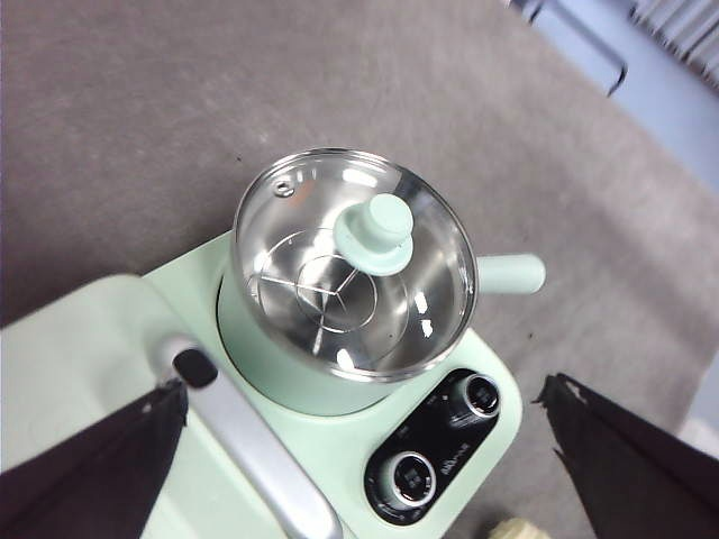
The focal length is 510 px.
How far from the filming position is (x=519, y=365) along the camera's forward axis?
49.1cm

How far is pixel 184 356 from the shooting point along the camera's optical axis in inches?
10.40

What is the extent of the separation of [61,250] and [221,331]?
157 mm

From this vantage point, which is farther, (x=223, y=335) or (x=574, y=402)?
(x=223, y=335)

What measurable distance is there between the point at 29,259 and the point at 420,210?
0.292 meters

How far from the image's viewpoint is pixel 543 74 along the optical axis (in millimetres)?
764

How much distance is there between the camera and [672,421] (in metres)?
0.522

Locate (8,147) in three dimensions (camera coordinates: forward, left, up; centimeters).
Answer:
(42.0, 29.5, 10.1)

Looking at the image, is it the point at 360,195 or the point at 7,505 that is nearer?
the point at 7,505

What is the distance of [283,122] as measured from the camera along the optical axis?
53.6cm

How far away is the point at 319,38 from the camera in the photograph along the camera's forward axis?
62.5 centimetres

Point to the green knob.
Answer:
(375, 233)

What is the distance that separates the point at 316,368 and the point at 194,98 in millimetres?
358

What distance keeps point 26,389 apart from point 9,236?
0.173 m

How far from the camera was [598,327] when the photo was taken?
1.806 ft

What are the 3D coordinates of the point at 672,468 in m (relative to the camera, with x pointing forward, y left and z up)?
(0.079, -0.047, -0.031)

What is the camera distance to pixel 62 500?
8.0 centimetres

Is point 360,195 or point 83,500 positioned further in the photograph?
point 360,195
